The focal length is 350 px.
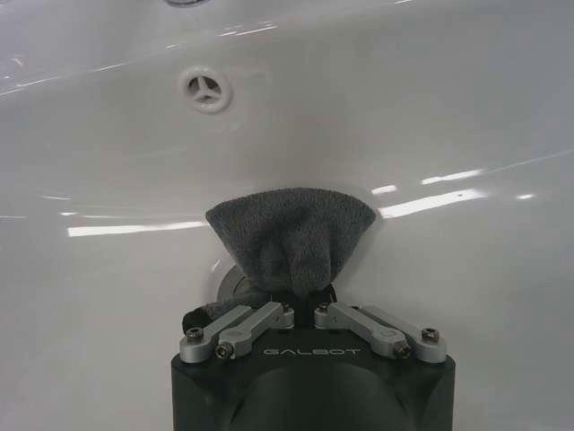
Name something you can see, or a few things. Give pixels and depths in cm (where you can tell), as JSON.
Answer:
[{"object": "towel", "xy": [291, 232]}, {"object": "washbasin", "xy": [404, 108], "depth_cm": 19.5}]

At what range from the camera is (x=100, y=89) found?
0.659 feet

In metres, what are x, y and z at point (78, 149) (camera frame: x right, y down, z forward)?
(-0.135, -0.045, 0.229)

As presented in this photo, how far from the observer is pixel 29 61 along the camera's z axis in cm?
20.3

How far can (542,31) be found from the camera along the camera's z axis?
0.521 ft

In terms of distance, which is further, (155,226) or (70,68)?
(155,226)

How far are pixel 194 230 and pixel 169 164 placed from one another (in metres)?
0.051

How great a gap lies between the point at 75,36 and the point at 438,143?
21.8cm

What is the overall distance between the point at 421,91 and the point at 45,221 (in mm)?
274

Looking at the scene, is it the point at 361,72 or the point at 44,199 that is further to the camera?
the point at 44,199

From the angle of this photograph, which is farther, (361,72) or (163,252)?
(163,252)

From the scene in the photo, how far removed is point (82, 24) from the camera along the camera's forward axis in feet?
0.650

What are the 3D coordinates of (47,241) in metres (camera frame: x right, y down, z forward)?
(-0.181, 0.019, 0.267)

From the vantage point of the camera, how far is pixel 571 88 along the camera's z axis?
17.4 centimetres

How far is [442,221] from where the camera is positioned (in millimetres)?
221

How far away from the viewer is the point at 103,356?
10.19 inches

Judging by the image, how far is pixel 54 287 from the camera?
27.0 cm

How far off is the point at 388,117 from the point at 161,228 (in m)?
0.175
